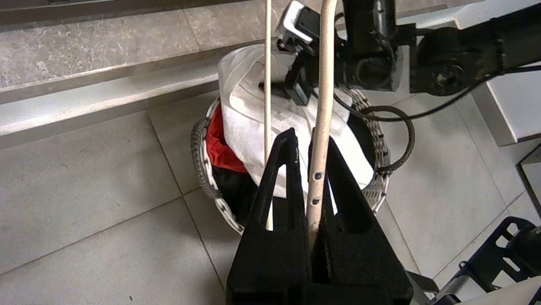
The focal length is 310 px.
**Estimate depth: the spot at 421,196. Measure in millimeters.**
roughly 1100 millimeters

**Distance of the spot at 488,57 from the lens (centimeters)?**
roughly 31.4 centimeters

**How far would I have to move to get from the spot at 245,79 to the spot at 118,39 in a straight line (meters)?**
roughly 0.241 meters

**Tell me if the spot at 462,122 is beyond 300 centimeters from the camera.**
no

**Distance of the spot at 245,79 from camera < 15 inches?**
no

